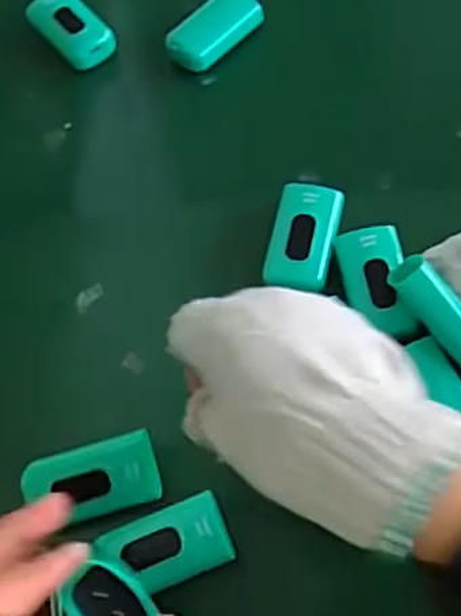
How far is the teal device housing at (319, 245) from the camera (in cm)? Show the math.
Opposite edges: (316, 185), (291, 288)
Actual size: about 6.2 cm
Apparent size = sqrt((316 - 291)^2 + (288 - 185)^2) = 106 px
Focal length: about 770 px
Distance from the camera = focal length * actual size / apparent size = 770 * 6.2 / 106 = 45.0 cm
